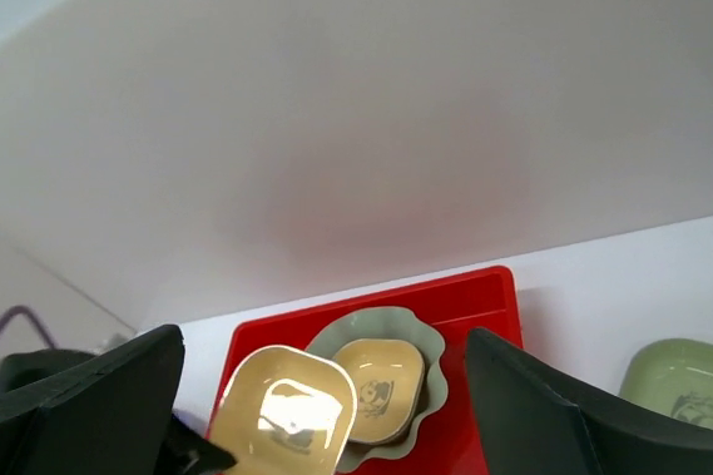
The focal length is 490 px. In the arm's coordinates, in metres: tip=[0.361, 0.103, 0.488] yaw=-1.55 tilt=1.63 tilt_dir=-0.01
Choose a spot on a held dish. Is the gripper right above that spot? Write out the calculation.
Held dish: pixel (280, 422)
Where the gripper would land: below the image
Error right in the image ~ -0.221 m
Error up in the image ~ 0.157 m
Image right, in the arm's axes = (cos(yaw), sin(yaw)) = (cos(-1.55), sin(-1.55)) = (0.021, -1.000)
Image up, in the arm's axes = (-sin(yaw), cos(yaw)) = (1.000, 0.021)
Move = error right * image right + error up * image up = -0.221 * (0.021, -1.000) + 0.157 * (1.000, 0.021) = (0.152, 0.224) m
Target = tip + move = (0.361, 0.103) + (0.152, 0.224) = (0.513, 0.327) m
Distance to move = sqrt(0.152**2 + 0.224**2) = 0.271 m
Lined up (within 0.02 m)? 0.271 >= 0.02, so no
